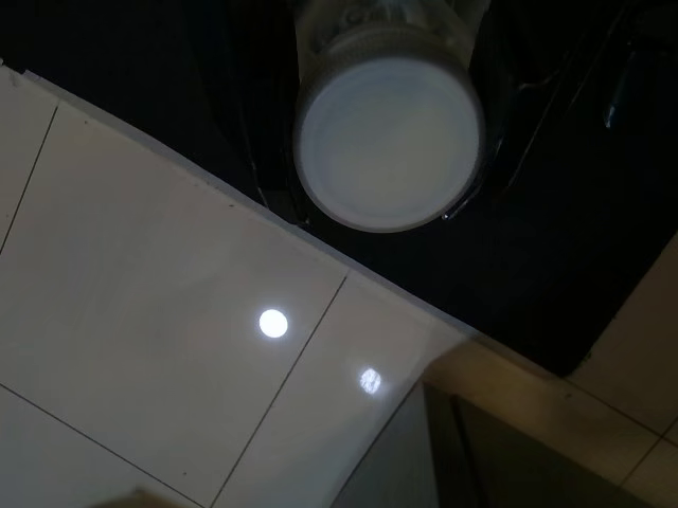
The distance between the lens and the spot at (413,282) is 759 mm.
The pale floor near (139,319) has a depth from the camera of 834 mm.
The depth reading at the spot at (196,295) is 813 mm.
